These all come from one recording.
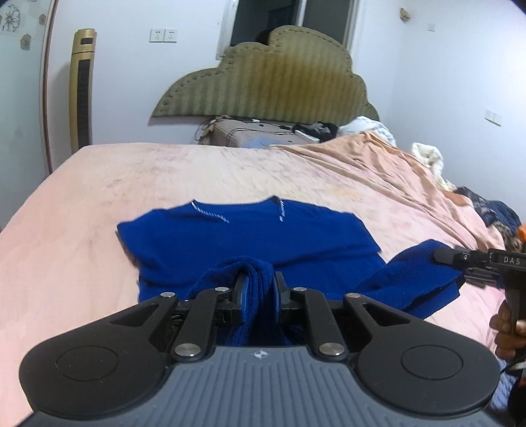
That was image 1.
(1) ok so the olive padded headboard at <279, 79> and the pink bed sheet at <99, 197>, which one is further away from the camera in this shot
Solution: olive padded headboard
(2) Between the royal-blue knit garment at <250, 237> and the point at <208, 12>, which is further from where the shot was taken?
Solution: point at <208, 12>
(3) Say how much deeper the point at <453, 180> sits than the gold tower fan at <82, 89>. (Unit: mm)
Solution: 729
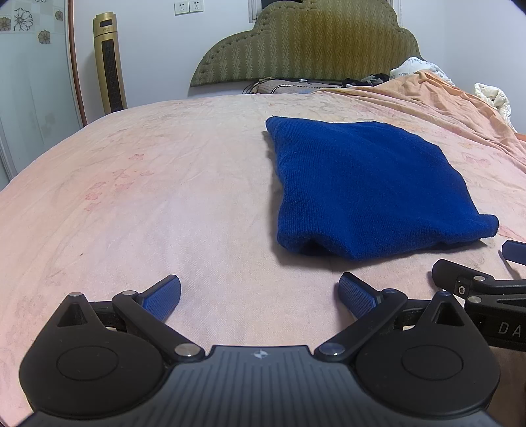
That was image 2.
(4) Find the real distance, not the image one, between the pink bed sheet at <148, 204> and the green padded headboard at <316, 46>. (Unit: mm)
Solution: 1672
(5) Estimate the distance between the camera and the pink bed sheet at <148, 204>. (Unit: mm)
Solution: 209
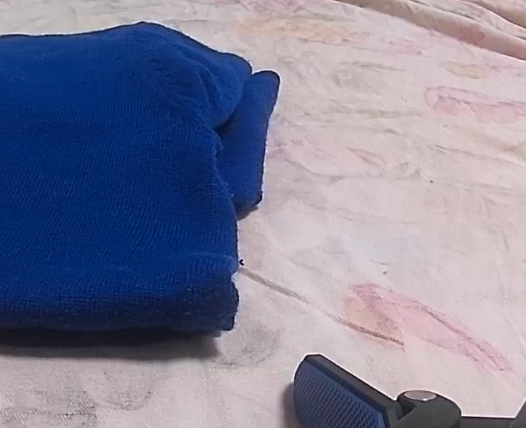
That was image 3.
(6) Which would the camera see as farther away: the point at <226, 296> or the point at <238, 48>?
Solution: point at <238, 48>
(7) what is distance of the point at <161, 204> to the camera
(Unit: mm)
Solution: 181
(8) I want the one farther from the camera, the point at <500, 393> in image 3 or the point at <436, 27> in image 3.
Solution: point at <436, 27> in image 3
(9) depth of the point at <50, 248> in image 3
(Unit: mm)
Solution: 157
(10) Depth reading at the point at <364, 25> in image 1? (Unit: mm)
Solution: 1597
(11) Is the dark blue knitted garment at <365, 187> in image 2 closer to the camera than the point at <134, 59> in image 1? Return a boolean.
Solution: True
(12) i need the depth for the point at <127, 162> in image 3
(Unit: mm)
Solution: 193
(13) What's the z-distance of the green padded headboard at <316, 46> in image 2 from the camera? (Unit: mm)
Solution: 1325
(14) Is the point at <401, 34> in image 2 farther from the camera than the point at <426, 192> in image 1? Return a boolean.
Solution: True
